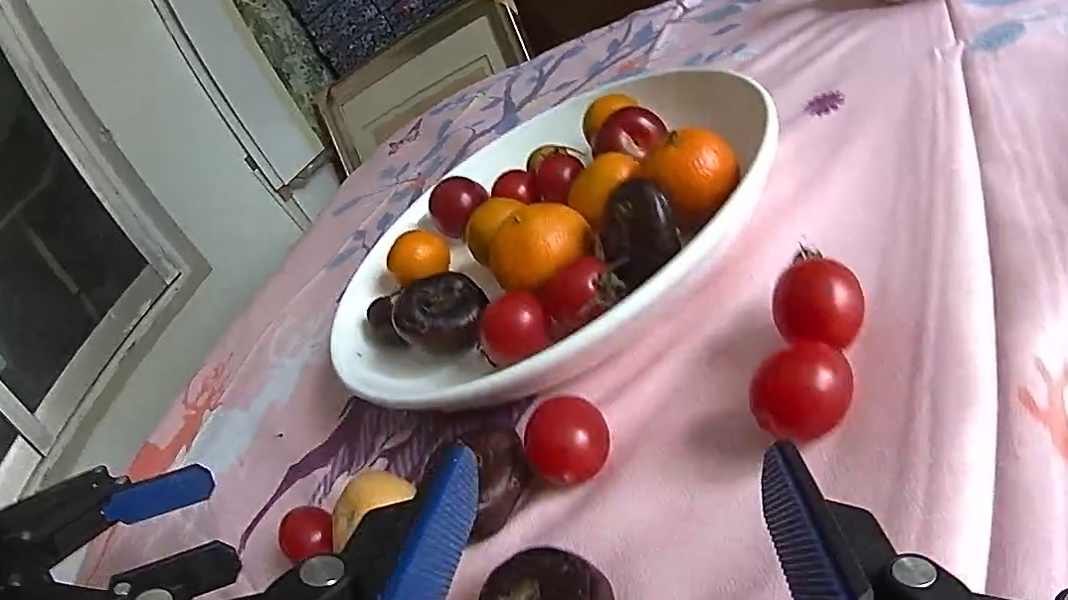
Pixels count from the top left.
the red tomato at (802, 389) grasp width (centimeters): 3.0
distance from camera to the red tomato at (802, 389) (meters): 0.162
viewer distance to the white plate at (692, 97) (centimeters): 33.9
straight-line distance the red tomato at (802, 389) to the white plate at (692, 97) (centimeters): 22.6
